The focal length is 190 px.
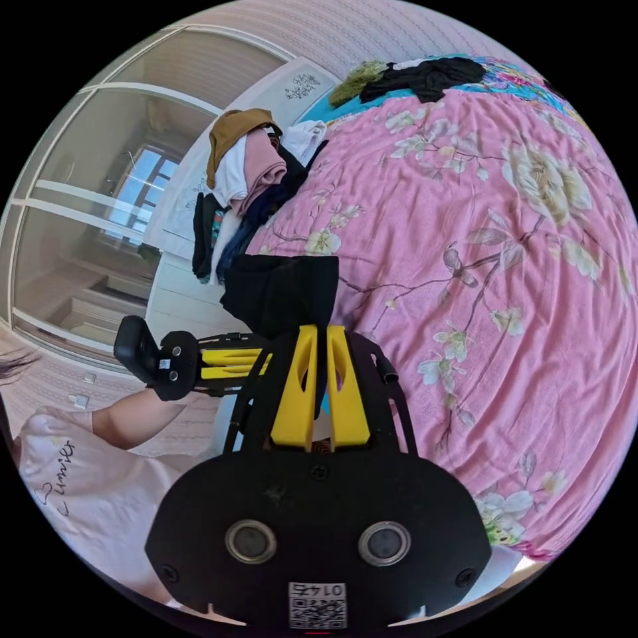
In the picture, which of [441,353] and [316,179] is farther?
[316,179]

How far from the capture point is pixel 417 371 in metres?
0.198

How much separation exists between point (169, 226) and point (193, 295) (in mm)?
588

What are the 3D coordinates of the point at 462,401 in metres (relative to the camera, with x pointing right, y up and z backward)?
(0.154, -0.080, -0.154)

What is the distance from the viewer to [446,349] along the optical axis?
181mm

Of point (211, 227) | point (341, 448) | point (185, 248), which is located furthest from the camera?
point (185, 248)

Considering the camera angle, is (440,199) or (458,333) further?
(440,199)

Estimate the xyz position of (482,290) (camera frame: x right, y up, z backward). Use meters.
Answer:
(0.193, 0.040, -0.164)

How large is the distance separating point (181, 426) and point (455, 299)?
5.523 feet

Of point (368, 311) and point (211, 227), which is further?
point (211, 227)

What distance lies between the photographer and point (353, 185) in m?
0.354

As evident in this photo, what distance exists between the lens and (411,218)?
9.70 inches

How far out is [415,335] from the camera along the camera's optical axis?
0.694 ft

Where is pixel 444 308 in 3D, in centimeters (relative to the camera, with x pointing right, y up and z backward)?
(15.4, 2.0, -19.4)

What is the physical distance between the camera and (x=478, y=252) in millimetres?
171

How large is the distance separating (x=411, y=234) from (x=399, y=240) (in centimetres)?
2.2

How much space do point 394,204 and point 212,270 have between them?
728mm

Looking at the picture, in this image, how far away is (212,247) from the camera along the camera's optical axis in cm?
67.9

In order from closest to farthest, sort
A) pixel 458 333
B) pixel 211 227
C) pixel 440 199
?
1. pixel 458 333
2. pixel 440 199
3. pixel 211 227

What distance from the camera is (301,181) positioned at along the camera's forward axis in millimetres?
523

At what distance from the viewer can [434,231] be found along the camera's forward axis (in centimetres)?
21.6

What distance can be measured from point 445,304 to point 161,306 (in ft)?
5.577

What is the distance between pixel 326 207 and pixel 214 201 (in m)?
0.554
